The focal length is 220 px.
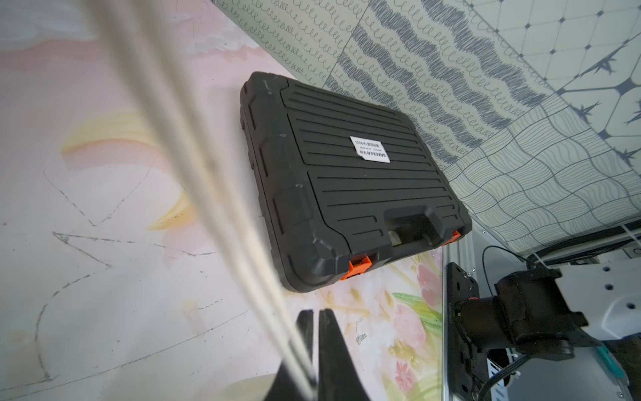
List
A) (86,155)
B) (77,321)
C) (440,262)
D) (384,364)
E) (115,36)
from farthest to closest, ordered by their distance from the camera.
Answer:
1. (440,262)
2. (115,36)
3. (384,364)
4. (86,155)
5. (77,321)

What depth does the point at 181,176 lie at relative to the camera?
26.3 cm

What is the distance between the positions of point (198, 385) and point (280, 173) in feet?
0.619

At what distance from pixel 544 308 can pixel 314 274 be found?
0.285 metres

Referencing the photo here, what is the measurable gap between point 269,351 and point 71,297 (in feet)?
0.546

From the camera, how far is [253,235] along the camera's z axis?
10.68 inches

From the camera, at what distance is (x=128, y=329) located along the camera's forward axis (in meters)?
0.181

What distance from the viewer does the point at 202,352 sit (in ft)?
0.644

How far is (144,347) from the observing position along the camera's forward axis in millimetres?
180

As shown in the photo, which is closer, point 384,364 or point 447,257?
point 384,364

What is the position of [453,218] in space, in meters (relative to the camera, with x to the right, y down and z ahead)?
(0.231, 0.036, 0.378)

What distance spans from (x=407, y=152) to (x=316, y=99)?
0.189 m

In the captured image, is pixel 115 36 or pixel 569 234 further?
pixel 569 234

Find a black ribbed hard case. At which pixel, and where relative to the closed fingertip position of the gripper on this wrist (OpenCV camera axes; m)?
(347, 181), offset (0.039, -0.067, 0.190)

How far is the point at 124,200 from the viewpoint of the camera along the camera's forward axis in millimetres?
223

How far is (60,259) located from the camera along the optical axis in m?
0.181

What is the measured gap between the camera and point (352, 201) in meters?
0.271

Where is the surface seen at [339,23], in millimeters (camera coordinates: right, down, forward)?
(48, -336, 472)
